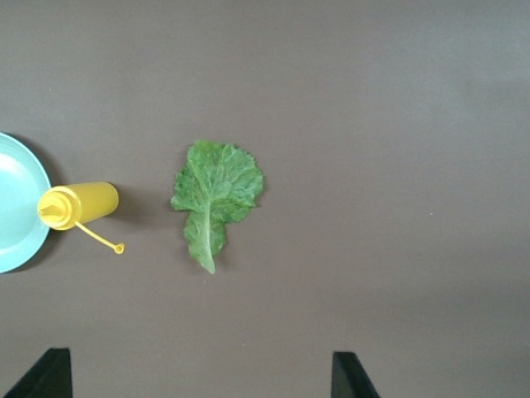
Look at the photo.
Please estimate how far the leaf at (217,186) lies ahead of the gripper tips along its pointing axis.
42.9 cm
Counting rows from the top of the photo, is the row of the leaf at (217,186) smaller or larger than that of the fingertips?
Smaller
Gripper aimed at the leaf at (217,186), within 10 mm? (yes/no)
No
